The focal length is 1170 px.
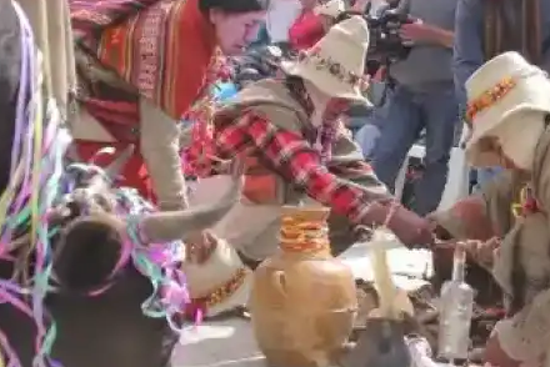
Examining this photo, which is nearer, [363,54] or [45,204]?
[45,204]

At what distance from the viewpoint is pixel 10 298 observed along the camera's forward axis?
248cm

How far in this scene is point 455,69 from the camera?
5.33 m

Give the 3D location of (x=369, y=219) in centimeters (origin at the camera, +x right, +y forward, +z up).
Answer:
(33, 407, -12)

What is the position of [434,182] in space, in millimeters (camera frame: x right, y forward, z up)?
(851, 6223, 3)

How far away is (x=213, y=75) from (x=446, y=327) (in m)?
1.22

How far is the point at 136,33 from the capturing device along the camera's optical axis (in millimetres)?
4047

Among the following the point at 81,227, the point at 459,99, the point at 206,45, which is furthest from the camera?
the point at 459,99

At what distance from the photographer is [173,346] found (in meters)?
2.60

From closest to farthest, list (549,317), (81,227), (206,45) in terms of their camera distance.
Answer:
(81,227) → (549,317) → (206,45)

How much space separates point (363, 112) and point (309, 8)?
3.22 feet

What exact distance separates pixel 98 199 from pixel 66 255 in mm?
156

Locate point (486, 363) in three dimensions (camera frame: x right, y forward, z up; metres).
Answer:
(0.65, 3.58, -0.55)

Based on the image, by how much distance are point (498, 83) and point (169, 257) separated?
4.97 feet

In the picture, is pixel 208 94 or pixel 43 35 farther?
pixel 208 94

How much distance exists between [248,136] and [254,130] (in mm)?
49

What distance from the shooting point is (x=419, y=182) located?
21.0 feet

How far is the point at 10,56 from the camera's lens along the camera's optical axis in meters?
2.57

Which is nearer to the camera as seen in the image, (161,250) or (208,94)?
(161,250)

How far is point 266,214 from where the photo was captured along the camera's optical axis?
4.64 metres

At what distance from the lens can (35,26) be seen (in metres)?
3.42

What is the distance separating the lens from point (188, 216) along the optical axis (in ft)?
7.69

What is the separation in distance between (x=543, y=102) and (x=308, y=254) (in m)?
0.91
